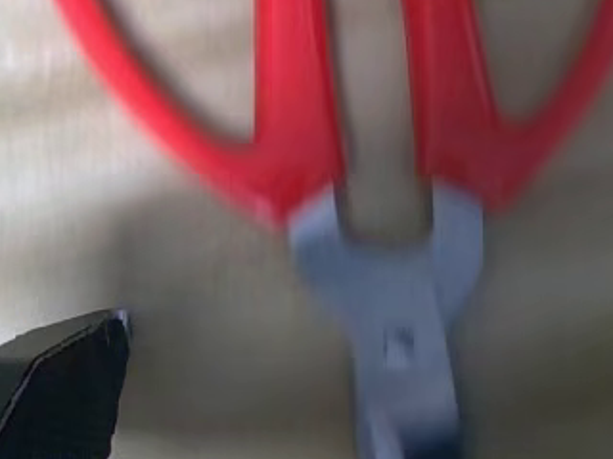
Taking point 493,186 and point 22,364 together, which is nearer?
point 22,364

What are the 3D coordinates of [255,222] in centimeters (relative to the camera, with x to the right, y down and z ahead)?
(-0.8, -0.1, 11.0)

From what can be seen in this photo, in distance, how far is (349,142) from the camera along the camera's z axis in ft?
0.367

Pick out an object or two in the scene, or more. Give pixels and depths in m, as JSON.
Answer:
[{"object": "red-handled scissors", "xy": [294, 94], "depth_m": 0.109}]

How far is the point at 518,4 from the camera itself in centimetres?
11.6

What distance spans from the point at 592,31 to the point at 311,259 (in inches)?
2.19

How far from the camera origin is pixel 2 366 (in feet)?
0.246

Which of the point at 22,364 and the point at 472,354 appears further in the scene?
the point at 472,354

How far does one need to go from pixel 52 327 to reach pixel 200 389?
0.026 metres

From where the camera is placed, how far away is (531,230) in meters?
0.112

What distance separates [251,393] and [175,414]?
1.1 cm

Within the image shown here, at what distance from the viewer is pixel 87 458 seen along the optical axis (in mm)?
86

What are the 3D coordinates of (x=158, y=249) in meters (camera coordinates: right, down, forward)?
(-0.022, 0.003, 0.109)

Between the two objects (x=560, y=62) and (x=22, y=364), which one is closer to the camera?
(x=22, y=364)

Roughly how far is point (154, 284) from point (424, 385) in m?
0.041

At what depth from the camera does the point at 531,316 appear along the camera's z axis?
11.0 cm

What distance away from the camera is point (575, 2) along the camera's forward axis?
4.61 inches

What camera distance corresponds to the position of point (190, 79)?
11.2cm
